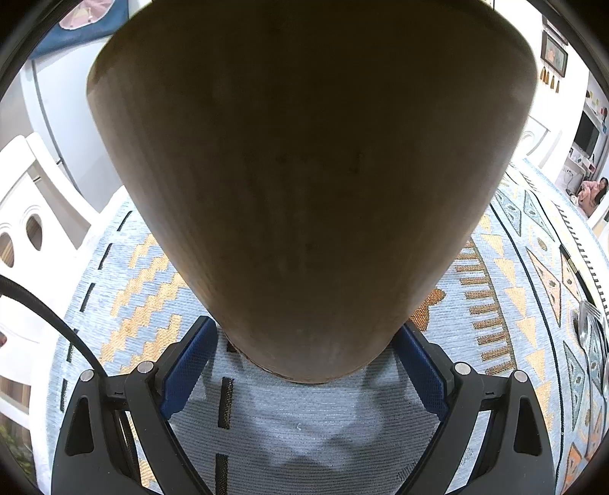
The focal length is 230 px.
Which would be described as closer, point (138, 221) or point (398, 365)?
point (398, 365)

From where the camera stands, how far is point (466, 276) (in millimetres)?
142

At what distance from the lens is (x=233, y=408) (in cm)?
9.6

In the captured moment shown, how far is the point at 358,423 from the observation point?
0.09m

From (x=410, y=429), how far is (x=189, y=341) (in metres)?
0.12

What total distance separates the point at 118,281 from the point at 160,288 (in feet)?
0.14

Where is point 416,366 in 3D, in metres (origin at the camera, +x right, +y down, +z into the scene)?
(0.047, 0.047, 0.082)

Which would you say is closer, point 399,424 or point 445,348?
point 399,424

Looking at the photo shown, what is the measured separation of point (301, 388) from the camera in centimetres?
10.5

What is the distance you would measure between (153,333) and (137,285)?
4.3cm

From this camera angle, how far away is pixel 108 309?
4.81 inches

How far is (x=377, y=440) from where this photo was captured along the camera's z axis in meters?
0.08

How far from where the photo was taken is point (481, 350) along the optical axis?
107 millimetres

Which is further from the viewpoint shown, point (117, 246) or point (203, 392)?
point (117, 246)

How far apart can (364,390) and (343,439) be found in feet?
0.09

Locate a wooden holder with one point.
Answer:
[304, 171]

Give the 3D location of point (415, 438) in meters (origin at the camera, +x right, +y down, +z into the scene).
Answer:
(0.054, 0.091, 0.077)

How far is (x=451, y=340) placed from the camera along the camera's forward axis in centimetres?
11.5
